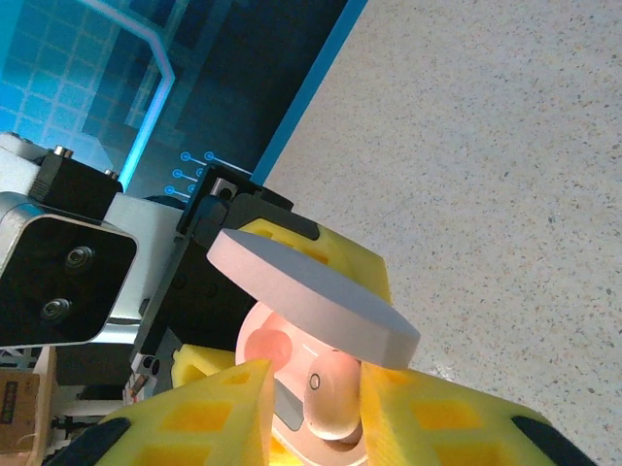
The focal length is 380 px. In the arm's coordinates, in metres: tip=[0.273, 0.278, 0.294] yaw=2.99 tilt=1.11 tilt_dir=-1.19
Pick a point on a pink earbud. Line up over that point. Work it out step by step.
Pink earbud: at (333, 399)
Going straight down, the gripper lands at: (326, 378)
Error right in the picture ≈ 0.002 m
Error up in the picture ≈ -0.005 m
Picture right, in the arm's axes = (cos(yaw), sin(yaw)) = (cos(2.99), sin(2.99)) = (-0.989, 0.151)
Picture up, in the arm's axes = (-sin(yaw), cos(yaw)) = (-0.151, -0.989)
Move = error right × picture right + error up × picture up = 0.002 × (-0.989, 0.151) + (-0.005) × (-0.151, -0.989) = (-0.001, 0.005) m
Goal = tip + move = (0.273, 0.278) + (-0.001, 0.005) = (0.272, 0.283) m
Distance to move = √((-0.001)² + 0.005²) = 0.005 m
Already lined up (within 0.02 m)? 0.005 < 0.02, so yes
